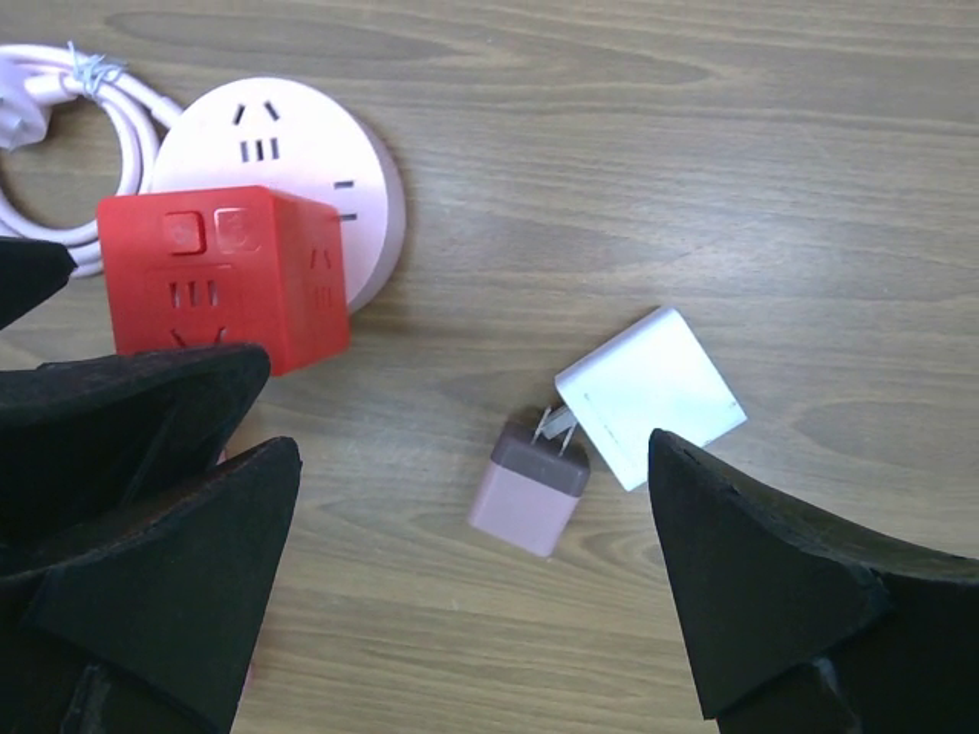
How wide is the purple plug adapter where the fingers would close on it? Around 4.0 cm.
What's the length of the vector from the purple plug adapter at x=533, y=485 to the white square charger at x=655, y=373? Around 6.8 cm.
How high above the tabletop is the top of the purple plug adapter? Around 2.7 cm.
